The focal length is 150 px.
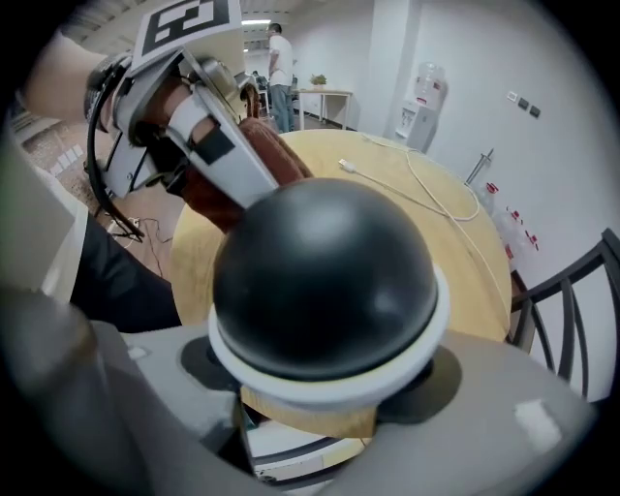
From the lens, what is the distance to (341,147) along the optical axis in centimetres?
27.9

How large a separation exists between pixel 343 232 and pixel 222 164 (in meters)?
0.072

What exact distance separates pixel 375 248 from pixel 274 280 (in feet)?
0.168

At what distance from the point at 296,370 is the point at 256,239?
7.2cm

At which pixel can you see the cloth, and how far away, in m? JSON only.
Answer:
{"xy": [267, 159], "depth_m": 0.082}

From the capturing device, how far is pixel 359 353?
0.062 metres

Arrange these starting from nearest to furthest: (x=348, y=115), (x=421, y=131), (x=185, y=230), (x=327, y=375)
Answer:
(x=327, y=375) < (x=185, y=230) < (x=421, y=131) < (x=348, y=115)

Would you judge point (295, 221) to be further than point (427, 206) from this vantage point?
No

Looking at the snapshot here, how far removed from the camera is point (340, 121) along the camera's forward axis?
2062 mm

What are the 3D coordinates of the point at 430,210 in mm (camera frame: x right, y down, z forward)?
(172, -50, 181)

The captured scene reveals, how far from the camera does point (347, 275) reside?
0.065m

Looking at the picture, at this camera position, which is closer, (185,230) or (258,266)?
(258,266)

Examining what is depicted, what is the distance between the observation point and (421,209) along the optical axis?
0.180m

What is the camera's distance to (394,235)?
74mm

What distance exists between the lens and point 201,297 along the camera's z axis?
0.385ft

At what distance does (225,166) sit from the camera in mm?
65

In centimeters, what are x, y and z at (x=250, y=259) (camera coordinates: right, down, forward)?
(-3.3, 0.8, 7.2)

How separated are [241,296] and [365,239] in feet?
0.230
